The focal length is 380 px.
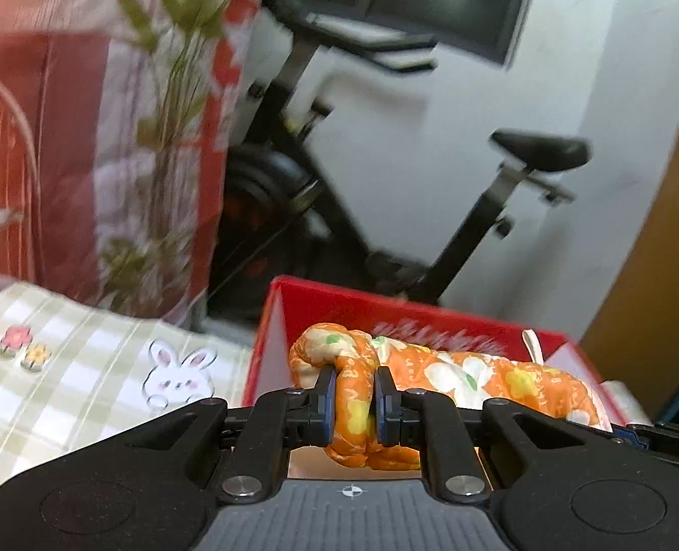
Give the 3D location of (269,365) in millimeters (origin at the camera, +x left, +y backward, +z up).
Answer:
(48, -249, -61)

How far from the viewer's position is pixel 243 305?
111.4 centimetres

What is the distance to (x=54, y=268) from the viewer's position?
0.45 m

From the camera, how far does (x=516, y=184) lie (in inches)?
32.06

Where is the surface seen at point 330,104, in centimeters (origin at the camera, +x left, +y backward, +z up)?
(3.2, -111.1, 53.8)

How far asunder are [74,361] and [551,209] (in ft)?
4.05

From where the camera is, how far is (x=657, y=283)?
1.677ft

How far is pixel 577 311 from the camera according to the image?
29.33 inches

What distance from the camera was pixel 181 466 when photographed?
6.2cm

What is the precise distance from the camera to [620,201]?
0.68 meters

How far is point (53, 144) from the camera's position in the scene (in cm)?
37.0

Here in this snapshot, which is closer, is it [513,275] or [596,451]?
[596,451]

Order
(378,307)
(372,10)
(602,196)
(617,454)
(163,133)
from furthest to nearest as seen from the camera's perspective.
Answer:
1. (372,10)
2. (602,196)
3. (163,133)
4. (378,307)
5. (617,454)

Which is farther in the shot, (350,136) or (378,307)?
(350,136)

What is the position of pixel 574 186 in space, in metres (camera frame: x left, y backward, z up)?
(-0.679, -0.928, 0.264)

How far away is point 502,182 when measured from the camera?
0.82 m

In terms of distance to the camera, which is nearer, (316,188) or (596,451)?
(596,451)

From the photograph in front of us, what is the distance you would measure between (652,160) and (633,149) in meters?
0.11

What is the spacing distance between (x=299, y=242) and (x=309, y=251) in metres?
0.04

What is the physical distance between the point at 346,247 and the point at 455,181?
0.43 meters

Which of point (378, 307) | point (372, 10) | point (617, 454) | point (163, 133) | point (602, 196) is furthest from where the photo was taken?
point (372, 10)

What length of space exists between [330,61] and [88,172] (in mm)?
861

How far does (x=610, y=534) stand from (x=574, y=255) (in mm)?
990
